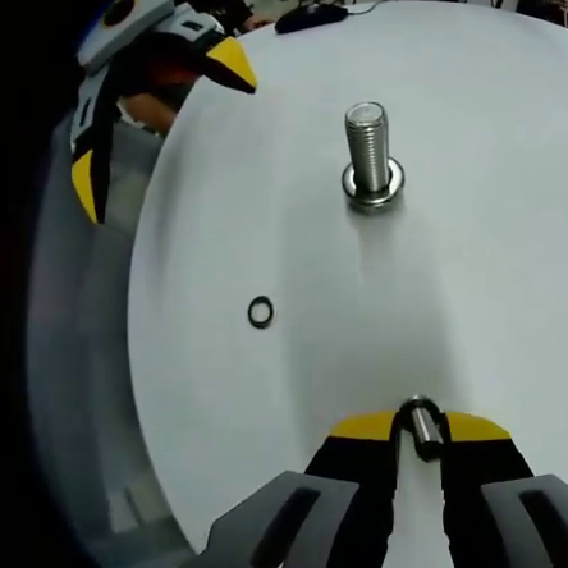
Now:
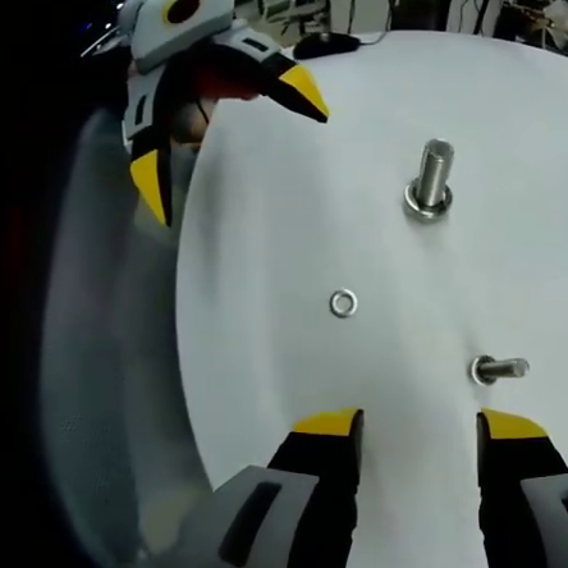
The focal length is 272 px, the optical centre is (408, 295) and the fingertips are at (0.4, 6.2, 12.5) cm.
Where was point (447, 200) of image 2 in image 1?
[395, 182]
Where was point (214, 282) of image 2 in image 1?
[157, 280]
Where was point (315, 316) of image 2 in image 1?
[232, 326]
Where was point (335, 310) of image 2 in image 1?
[253, 319]
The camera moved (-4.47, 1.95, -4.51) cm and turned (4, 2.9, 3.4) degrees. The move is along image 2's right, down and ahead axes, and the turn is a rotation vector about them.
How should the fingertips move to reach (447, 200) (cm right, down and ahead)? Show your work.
Match in image 1: (395, 182)
Lens distortion: small
Without the rotation = (395, 182) rotated by (-4, -2.9, -3.4) degrees = (376, 205)
Disparity in x = 376 − 447 = -71 px
Pixels from centre = 376 − 408 = -32 px
Depth = (focal length × move right − pixels from centre × move ahead) / disparity = (272 × (-4.47) − (-32) × (-4.51)) / (-71) = (-1215.84 − 144.32) / (-71) = -1360.16 / (-71) = 19.2 cm
Right of the camera ≈ 2.9 cm
Down from the camera ≈ -7.1 cm
From the fingertips = (right, down, depth) − fingertips = (2.9, -7.1, 19.2) − (0.4, 6.2, 12.5) = (2.5, -13.3, 6.7) cm
Would the fingertips close on that exact spot? no
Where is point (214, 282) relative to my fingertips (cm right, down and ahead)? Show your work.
Match in image 1: (157, 280)
Lens distortion: too large to triangulate
Depth ≈ 17.6 cm
Right of the camera ≈ -15.4 cm
Down from the camera ≈ -1.1 cm
From the fingertips = (right, down, depth) − fingertips = (-15.4, -1.1, 17.6) − (0.4, 6.2, 12.5) = (-15.8, -7.3, 5.1) cm
Would the fingertips close on that exact spot? no
